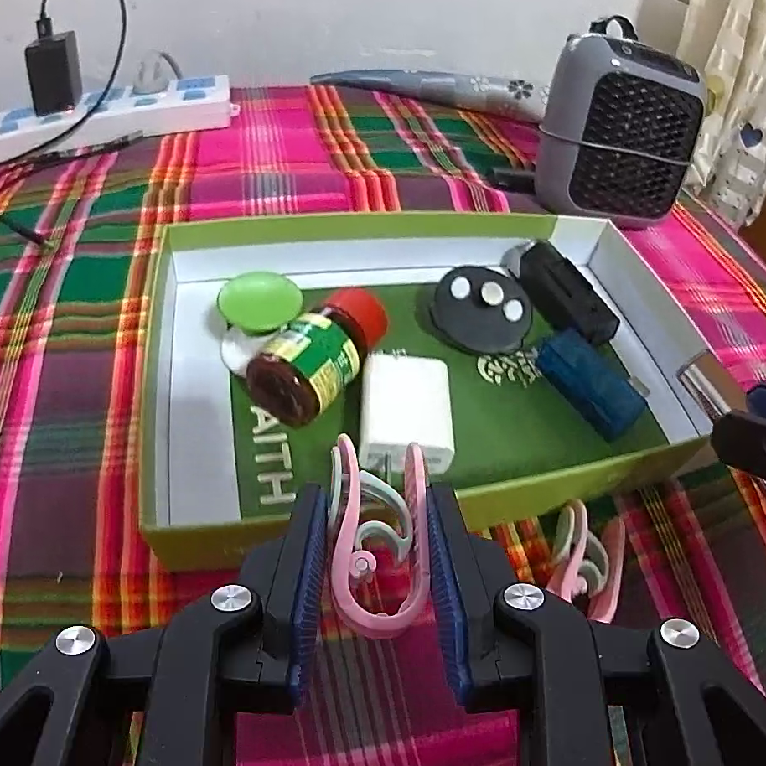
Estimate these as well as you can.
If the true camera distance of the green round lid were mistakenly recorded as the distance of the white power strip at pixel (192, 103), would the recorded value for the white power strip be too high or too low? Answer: too low
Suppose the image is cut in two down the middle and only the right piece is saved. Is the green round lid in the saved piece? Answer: no
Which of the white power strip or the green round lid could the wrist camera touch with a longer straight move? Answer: the white power strip
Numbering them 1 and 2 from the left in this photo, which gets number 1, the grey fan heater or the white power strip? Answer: the white power strip
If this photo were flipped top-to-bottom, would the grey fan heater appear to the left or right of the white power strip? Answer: right
